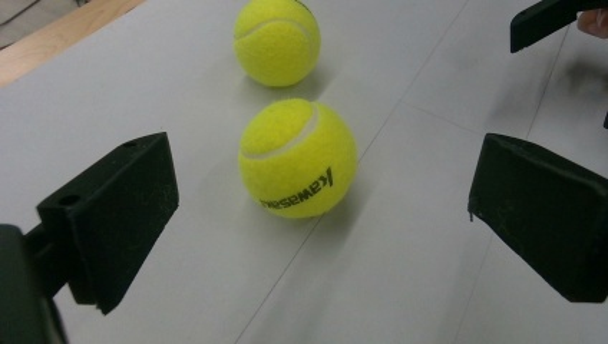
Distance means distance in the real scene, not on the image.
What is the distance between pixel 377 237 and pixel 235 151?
115 mm

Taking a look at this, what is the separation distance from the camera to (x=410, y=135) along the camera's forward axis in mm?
229

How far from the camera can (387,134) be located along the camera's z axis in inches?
9.08

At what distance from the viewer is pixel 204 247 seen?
0.610 feet

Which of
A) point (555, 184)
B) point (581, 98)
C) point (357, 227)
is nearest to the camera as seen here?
point (555, 184)

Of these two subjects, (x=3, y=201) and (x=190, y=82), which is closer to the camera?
(x=3, y=201)

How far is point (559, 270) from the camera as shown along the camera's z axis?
0.064 metres

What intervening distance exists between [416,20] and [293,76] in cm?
16.2

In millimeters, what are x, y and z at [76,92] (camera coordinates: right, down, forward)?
(-195, -69, 265)

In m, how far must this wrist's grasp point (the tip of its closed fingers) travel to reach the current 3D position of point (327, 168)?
0.044

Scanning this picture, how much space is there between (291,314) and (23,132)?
25.0cm

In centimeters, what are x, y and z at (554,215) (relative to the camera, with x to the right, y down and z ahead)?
(5.3, 0.9, 6.5)

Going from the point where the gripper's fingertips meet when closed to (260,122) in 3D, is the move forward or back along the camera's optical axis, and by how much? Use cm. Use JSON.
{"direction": "forward", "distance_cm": 5.1}

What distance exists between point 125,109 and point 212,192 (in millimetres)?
115

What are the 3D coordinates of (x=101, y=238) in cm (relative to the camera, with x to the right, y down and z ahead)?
(-4.1, 1.3, 6.3)

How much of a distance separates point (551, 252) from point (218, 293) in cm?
15.3

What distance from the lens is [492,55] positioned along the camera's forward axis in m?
0.276

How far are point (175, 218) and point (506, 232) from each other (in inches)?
7.03

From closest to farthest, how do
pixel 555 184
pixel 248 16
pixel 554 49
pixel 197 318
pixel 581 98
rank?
pixel 555 184 < pixel 197 318 < pixel 248 16 < pixel 581 98 < pixel 554 49

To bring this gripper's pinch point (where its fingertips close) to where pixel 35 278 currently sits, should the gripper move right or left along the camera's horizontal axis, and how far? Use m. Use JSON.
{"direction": "left", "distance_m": 0.047}

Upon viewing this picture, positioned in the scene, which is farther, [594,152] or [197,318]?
[594,152]

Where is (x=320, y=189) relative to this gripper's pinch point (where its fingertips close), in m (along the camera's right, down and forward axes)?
(0.004, 0.013, 0.046)

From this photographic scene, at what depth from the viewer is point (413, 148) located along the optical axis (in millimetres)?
222

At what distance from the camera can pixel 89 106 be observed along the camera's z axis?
0.255 m

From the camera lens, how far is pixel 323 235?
0.617 ft

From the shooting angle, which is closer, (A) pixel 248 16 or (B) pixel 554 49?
(A) pixel 248 16

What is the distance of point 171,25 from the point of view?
1.040 feet
